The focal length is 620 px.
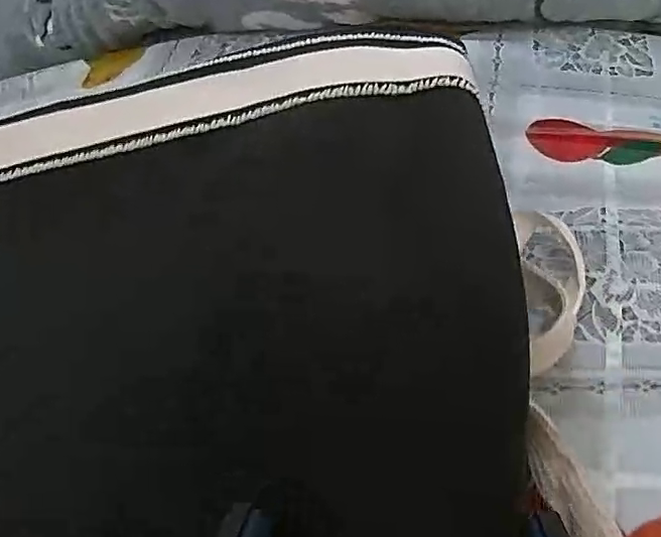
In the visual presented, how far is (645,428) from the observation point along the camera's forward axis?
147 mm

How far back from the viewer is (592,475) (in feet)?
0.458

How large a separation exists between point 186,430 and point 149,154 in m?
0.121

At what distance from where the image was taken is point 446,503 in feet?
0.347

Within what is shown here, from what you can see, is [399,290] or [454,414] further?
[399,290]

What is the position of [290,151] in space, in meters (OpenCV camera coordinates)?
(-0.013, -0.036, 0.191)

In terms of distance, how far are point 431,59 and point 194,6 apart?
0.914 ft

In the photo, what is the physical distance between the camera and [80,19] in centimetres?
48.2

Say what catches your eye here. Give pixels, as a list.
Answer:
- cream band (555, 296)

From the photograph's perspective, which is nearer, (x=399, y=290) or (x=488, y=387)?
(x=488, y=387)

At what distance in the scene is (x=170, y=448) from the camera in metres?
0.127

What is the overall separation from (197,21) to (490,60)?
0.220 m

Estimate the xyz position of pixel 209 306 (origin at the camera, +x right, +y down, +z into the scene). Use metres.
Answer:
(-0.030, 0.009, 0.154)

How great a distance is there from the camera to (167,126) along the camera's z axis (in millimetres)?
228

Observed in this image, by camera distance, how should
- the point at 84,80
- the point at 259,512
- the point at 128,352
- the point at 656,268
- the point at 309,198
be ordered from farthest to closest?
the point at 84,80 > the point at 656,268 > the point at 309,198 > the point at 128,352 > the point at 259,512

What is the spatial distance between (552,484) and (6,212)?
0.217 metres

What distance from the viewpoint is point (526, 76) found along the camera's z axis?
35.4 cm

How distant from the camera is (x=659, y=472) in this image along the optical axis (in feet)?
0.442
